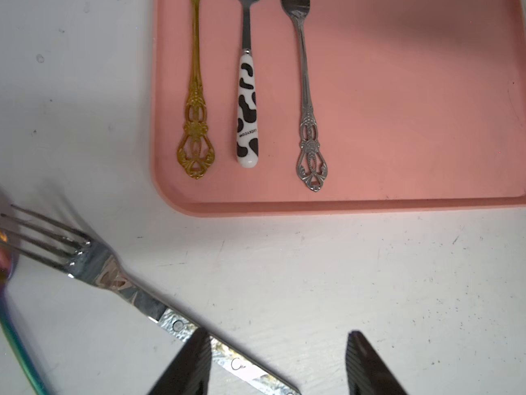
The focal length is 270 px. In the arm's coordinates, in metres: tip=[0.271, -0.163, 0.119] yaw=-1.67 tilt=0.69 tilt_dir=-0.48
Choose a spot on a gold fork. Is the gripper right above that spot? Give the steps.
Gold fork: pixel (195, 65)
Going straight down, the gripper lands at: (237, 285)
Gap right in the picture ≈ -0.035 m
Gap up in the picture ≈ 0.150 m
Picture right, in the arm's axes = (cos(yaw), sin(yaw)) = (cos(-1.67), sin(-1.67)) = (-0.099, -0.995)
Picture up, in the arm's axes = (-sin(yaw), cos(yaw)) = (0.995, -0.099)
Move = gap right × picture right + gap up × picture up = -0.035 × (-0.099, -0.995) + 0.150 × (0.995, -0.099) = (0.153, 0.020) m
Target = tip + move = (0.271, -0.163) + (0.153, 0.020) = (0.424, -0.143) m
Length of the move = √(0.153² + 0.020²) = 0.154 m
Lined up (within 0.02 m)? 0.154 ≥ 0.02, so no
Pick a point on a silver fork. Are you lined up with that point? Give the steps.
Silver fork: pixel (302, 73)
Going straight down, the gripper lands at: (237, 285)
Gap right in the picture ≈ 0.051 m
Gap up in the picture ≈ 0.158 m
Picture right, in the arm's axes = (cos(yaw), sin(yaw)) = (cos(-1.67), sin(-1.67)) = (-0.099, -0.995)
Picture up, in the arm's axes = (-sin(yaw), cos(yaw)) = (0.995, -0.099)
Move = gap right × picture right + gap up × picture up = 0.051 × (-0.099, -0.995) + 0.158 × (0.995, -0.099) = (0.152, -0.066) m
Target = tip + move = (0.271, -0.163) + (0.152, -0.066) = (0.423, -0.229) m
Length of the move = √(0.152² + (-0.066)²) = 0.166 m
Lined up (within 0.02 m)? 0.166 ≥ 0.02, so no
